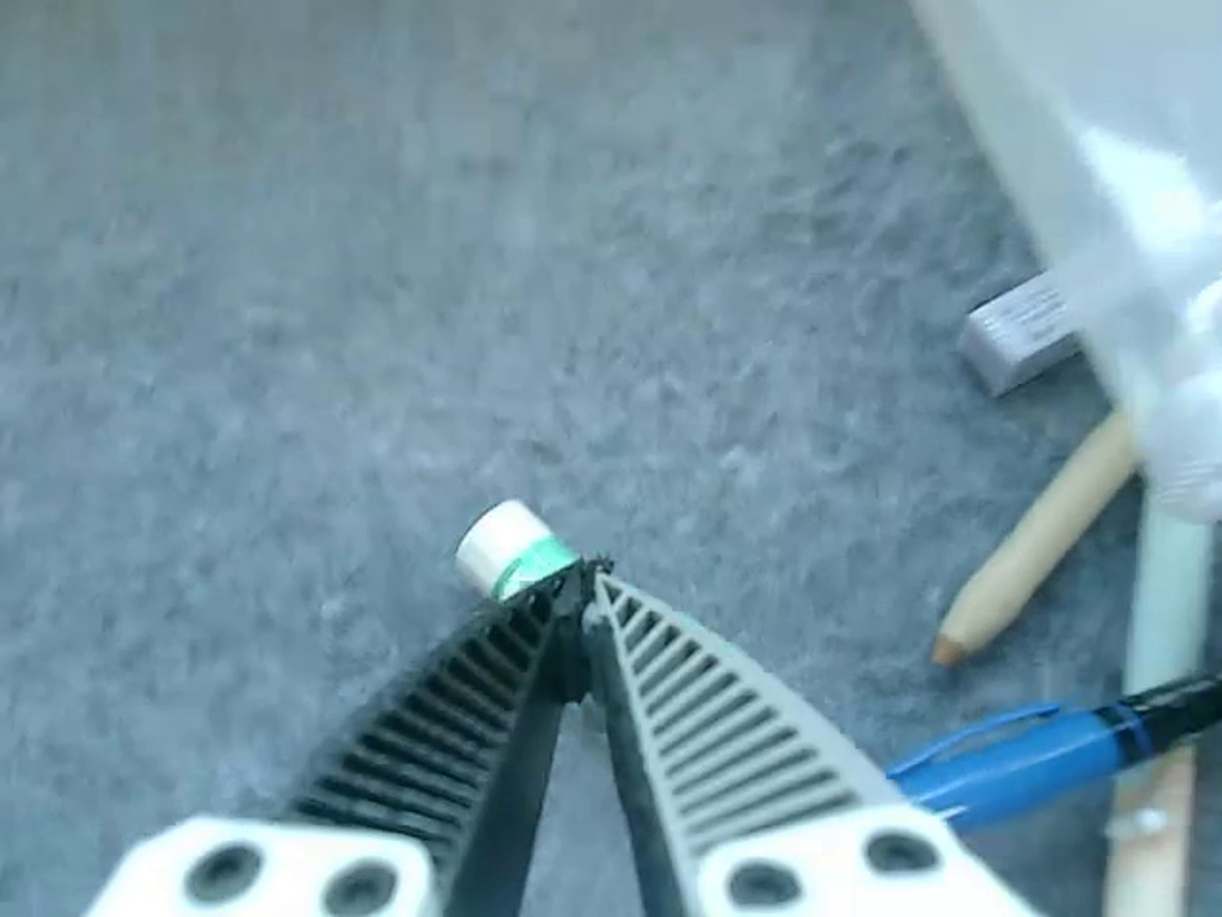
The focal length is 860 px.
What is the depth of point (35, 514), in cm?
21.6
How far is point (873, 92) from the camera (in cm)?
23.4
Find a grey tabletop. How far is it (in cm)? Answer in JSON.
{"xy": [289, 289], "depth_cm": 23.1}
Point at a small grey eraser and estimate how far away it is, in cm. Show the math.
Location: (1018, 333)
Opposite edges: (970, 362), (1067, 307)
Size in the image = √((1067 − 970)² + (362 − 307)²) = 112 px
True size ≈ 2.6 cm
Depth = focal length × true size ÷ size in the image = 860 × 2.6 ÷ 112 = 20.0 cm
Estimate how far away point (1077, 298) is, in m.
0.204
